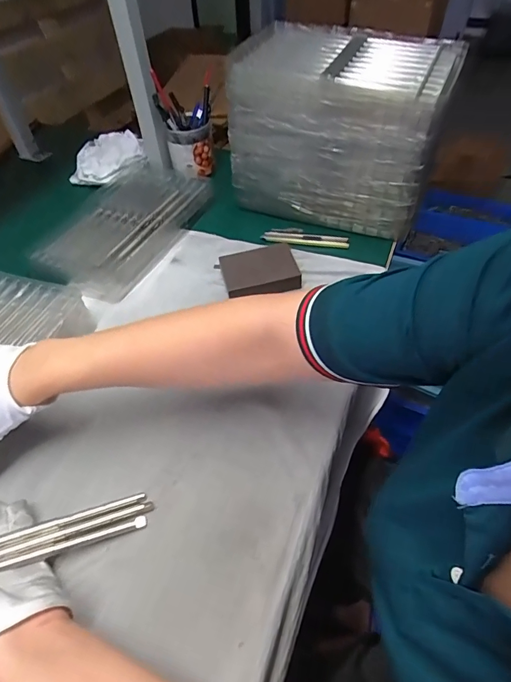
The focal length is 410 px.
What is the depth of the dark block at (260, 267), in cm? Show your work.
Opposite edges: (223, 281), (297, 264)
Physical size ≈ 10.2 cm
Size in pixels = √((297 − 223)² + (281 − 264)²) = 76 px
Distance = focal length × physical size / size in pixels = 410 × 10.2 / 76 = 55.0 cm
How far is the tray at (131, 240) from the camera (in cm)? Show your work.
Opposite edges: (178, 173), (68, 283)
Physical size ≈ 24.8 cm
Size in pixels = √((178 − 68)² + (283 − 173)²) = 156 px
Distance = focal length × physical size / size in pixels = 410 × 24.8 / 156 = 65.2 cm
